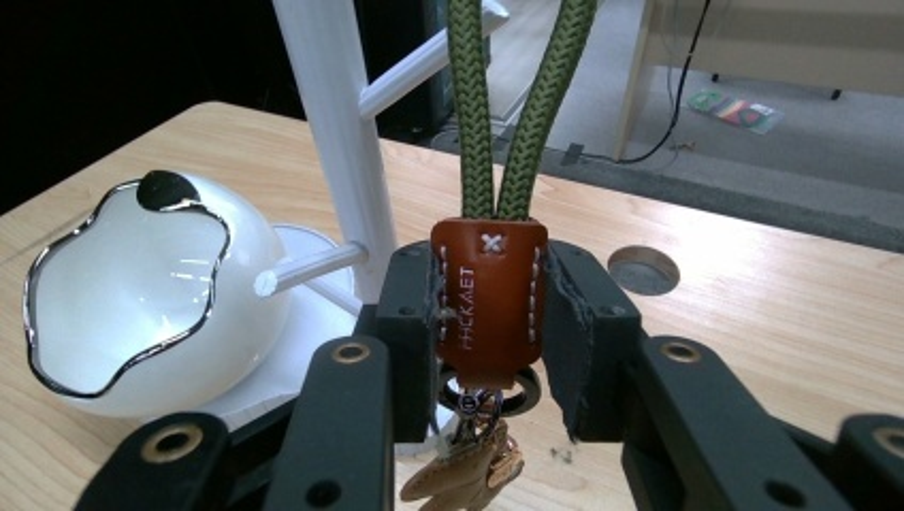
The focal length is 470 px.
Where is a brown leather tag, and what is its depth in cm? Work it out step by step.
Position in the image: (487, 250)
Endpoints: (489, 220), (489, 388)
Size in pixels = 388 - 220 = 168 px
True size ≈ 3.5 cm
Distance from the camera = focal length × true size / size in pixels = 470 × 3.5 / 168 = 9.8 cm
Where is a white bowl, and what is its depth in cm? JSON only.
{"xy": [152, 324], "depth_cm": 29.6}
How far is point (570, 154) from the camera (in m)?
1.642
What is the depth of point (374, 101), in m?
0.130
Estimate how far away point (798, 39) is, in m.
1.122
